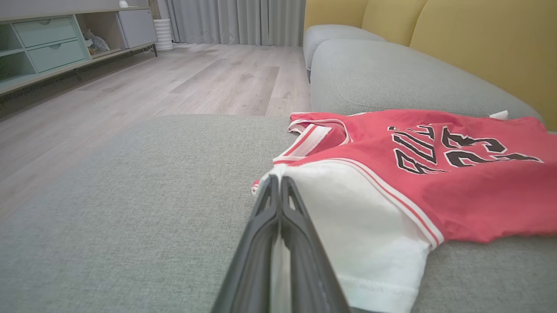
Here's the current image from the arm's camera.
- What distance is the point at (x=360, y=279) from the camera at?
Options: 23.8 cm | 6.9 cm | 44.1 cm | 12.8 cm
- 12.8 cm
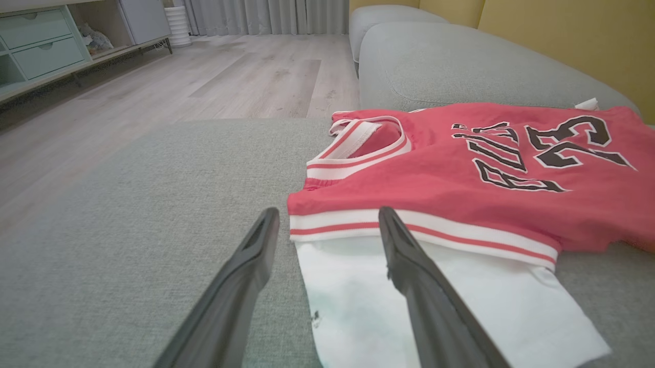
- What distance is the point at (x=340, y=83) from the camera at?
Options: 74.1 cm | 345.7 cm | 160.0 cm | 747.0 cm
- 160.0 cm
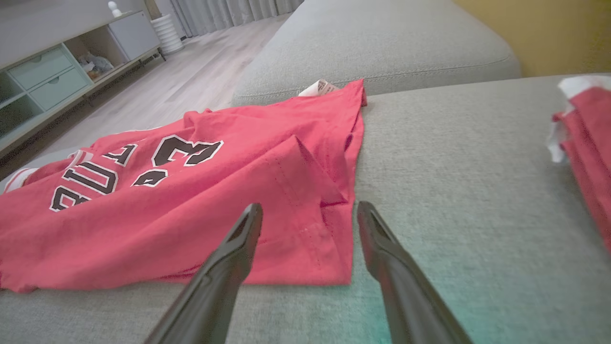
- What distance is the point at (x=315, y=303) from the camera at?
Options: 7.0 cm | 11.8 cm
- 11.8 cm
